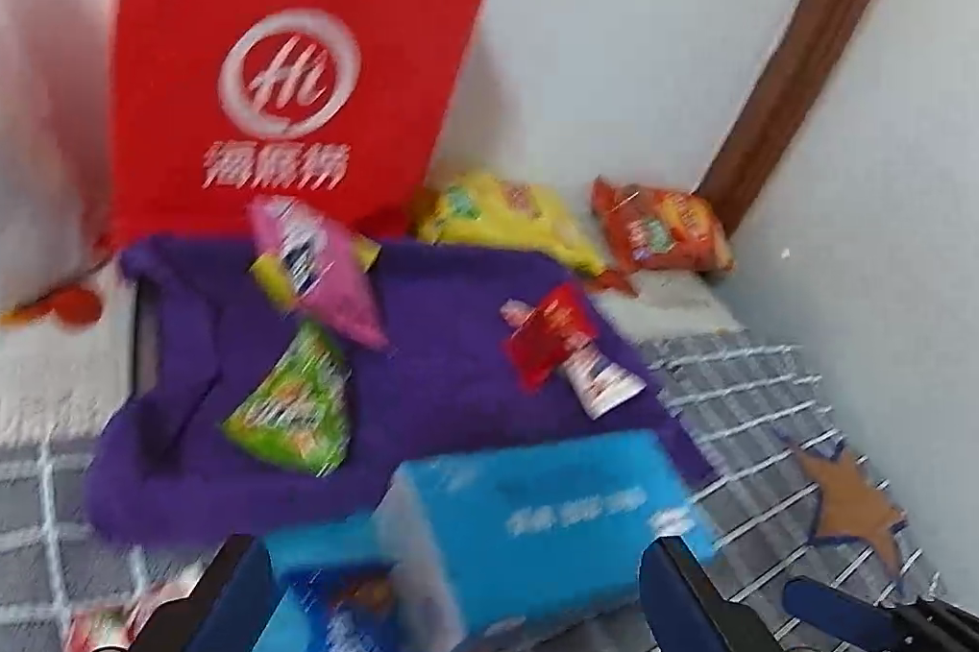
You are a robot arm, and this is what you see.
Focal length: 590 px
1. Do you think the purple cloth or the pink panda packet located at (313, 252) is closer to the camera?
purple cloth
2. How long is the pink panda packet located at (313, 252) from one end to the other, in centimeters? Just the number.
12.5
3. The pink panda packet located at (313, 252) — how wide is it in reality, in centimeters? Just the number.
5.0
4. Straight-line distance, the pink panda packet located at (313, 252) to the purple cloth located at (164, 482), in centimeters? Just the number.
16.9
